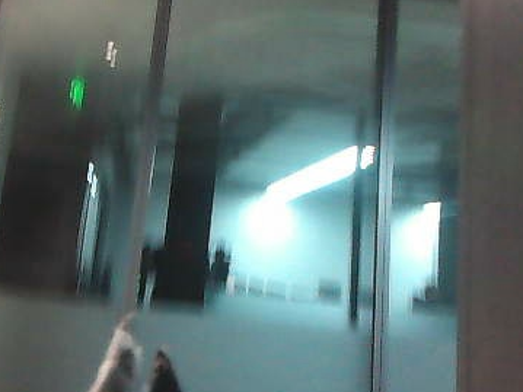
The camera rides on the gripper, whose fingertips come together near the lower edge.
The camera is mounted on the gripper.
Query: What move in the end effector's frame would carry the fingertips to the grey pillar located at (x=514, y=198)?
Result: Right 12.9 centimeters / down 7.6 centimeters / forward 14.7 centimeters
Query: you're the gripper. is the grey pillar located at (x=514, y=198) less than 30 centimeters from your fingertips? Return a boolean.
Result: True
